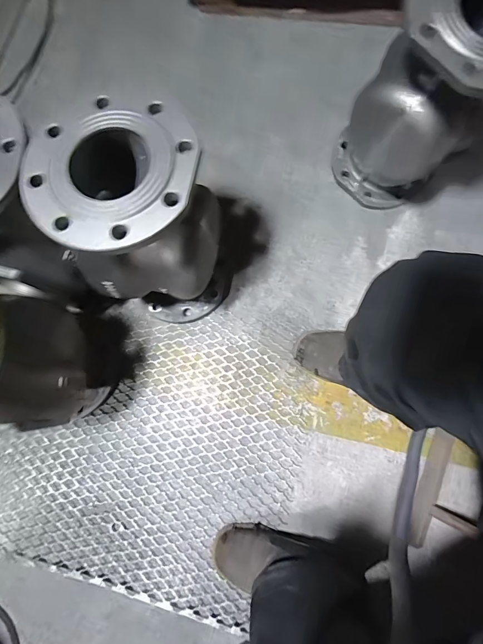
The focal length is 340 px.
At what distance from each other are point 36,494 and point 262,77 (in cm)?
107.6

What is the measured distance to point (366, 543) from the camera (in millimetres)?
634

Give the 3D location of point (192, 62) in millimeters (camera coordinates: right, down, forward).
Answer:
(-122, -642, 841)

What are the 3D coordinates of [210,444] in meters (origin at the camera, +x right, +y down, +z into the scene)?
(-0.063, 0.244, 0.680)

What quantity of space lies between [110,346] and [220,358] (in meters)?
0.247

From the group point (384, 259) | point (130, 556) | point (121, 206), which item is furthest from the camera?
point (384, 259)

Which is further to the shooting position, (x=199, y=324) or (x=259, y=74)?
(x=259, y=74)

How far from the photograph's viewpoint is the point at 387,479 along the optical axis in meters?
0.660

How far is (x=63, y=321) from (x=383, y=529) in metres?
0.682

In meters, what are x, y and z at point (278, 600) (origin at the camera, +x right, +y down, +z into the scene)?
(0.051, 0.387, 0.472)

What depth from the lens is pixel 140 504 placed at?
2.164 ft

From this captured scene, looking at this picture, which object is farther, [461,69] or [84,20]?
[84,20]

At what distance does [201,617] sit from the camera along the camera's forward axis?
0.616 m

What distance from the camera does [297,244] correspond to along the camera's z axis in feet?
2.516

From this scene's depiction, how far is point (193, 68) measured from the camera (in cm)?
83.7

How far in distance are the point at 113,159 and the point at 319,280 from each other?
459mm

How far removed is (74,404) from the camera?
51.0 cm

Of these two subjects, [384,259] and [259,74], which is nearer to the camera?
[384,259]

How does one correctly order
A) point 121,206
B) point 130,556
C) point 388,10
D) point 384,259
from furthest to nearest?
1. point 388,10
2. point 384,259
3. point 130,556
4. point 121,206

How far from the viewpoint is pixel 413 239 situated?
2.473 feet

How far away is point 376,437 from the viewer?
665 millimetres

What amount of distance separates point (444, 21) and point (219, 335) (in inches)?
22.73

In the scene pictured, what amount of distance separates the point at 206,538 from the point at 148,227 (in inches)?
22.88
